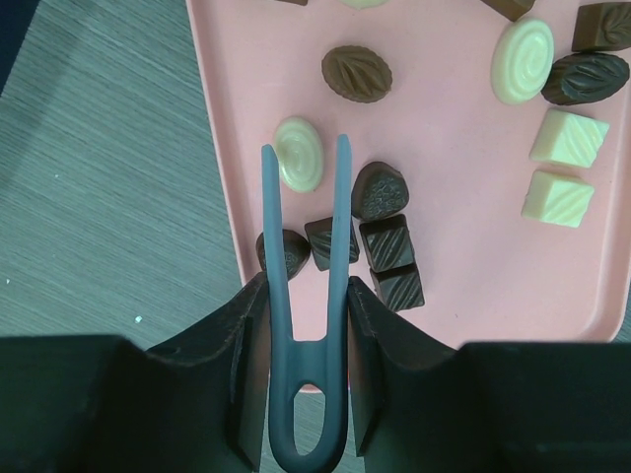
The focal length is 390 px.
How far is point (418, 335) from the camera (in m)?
0.09
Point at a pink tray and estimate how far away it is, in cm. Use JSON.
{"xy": [505, 276], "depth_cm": 22.9}
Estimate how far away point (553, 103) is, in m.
0.20
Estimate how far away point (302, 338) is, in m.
0.24
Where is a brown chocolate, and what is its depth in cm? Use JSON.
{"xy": [356, 73], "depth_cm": 17.8}
